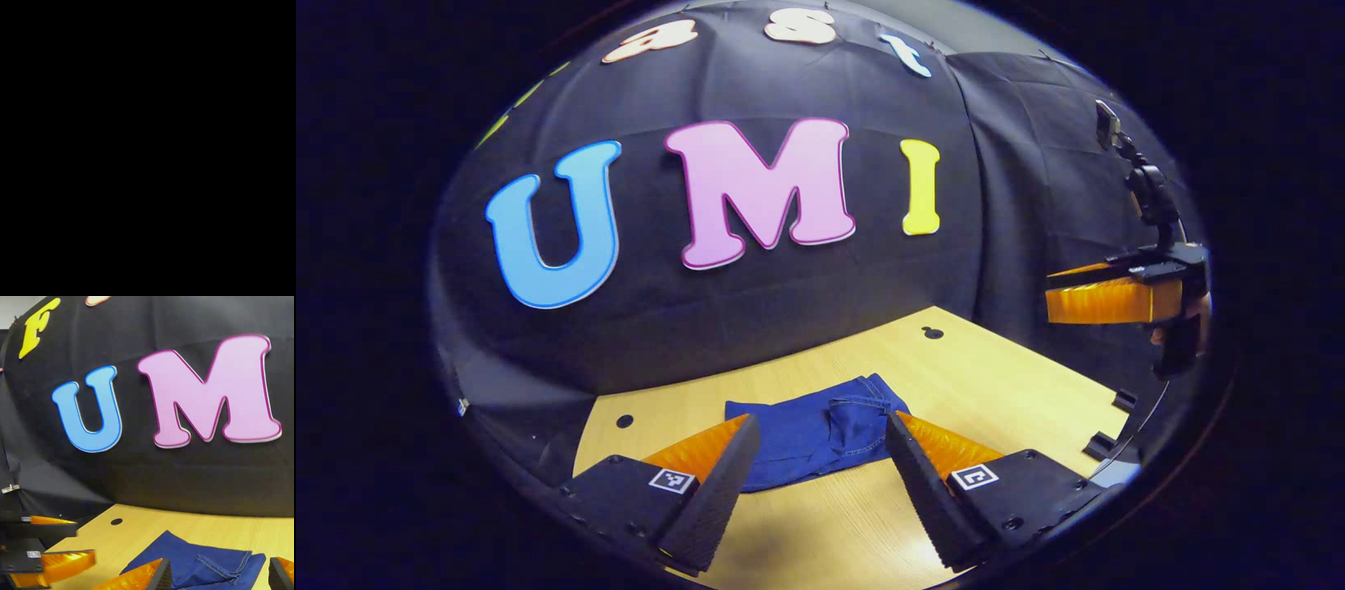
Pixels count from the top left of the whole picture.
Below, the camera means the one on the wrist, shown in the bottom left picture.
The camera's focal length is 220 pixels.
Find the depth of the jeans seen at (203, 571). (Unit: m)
0.356 m
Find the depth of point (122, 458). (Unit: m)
0.755 m
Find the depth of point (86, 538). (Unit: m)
0.744 m
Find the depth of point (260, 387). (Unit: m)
0.444 m
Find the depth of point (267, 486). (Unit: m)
0.525 m
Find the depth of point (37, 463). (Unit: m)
1.025 m
